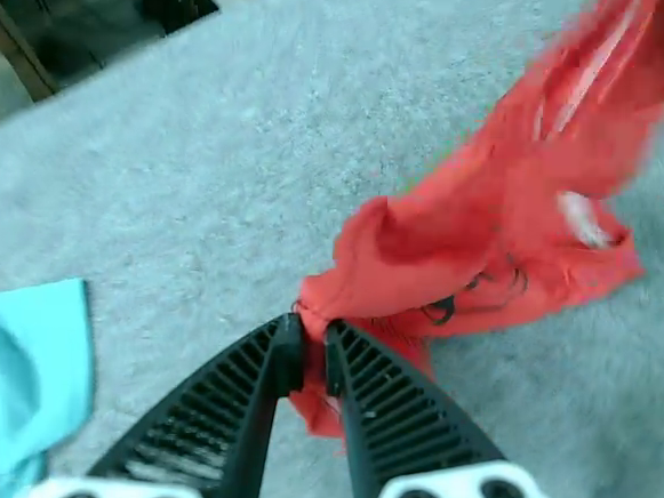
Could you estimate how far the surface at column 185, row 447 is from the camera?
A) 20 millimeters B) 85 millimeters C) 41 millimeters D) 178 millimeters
B)

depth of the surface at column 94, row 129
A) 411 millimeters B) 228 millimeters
A)

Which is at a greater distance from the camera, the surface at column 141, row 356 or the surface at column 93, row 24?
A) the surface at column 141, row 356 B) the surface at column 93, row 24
B)

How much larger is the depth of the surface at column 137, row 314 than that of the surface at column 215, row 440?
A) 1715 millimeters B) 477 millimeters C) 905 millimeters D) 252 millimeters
D)

